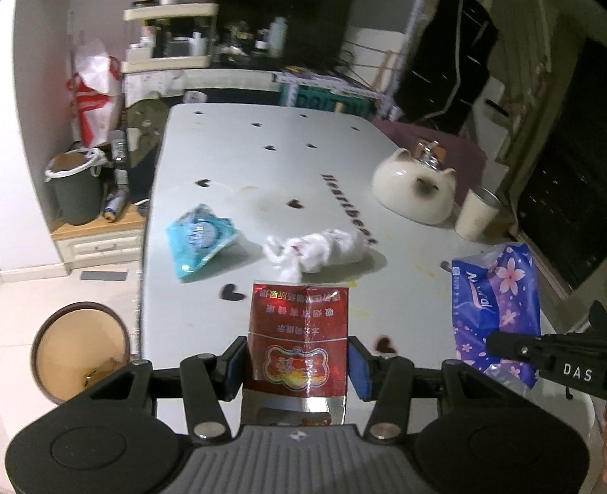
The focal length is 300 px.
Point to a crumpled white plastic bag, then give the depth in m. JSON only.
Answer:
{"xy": [318, 250], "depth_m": 0.371}

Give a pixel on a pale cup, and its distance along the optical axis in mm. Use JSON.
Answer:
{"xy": [478, 214], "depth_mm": 529}

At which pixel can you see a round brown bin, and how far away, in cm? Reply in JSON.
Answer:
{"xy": [79, 358], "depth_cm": 56.2}

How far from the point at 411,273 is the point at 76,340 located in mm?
751

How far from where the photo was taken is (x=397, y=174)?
541 millimetres

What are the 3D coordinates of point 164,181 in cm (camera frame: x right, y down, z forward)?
(-25.3, -12.4, 49.5)

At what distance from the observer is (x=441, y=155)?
1.818 ft

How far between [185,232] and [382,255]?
0.297 meters

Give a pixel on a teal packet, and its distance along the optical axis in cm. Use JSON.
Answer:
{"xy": [199, 238], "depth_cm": 35.0}

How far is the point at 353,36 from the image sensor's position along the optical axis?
1.184 m

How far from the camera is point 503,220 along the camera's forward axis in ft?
6.821

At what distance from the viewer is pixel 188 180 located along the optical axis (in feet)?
1.681

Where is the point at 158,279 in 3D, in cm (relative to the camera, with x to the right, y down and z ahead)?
(-18.1, 3.7, 33.8)

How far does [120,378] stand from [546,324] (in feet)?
2.185

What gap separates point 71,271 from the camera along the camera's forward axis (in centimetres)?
111.4

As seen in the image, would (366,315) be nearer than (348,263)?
Yes

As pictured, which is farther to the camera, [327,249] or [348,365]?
[327,249]

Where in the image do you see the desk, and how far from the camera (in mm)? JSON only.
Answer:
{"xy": [258, 170], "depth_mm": 583}

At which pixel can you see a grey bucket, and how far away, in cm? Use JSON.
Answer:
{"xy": [75, 190], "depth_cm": 92.2}

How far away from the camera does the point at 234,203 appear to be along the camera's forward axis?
1.588 ft

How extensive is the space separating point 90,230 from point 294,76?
1.021 m

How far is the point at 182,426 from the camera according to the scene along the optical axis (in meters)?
0.221

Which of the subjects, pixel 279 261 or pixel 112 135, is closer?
pixel 279 261
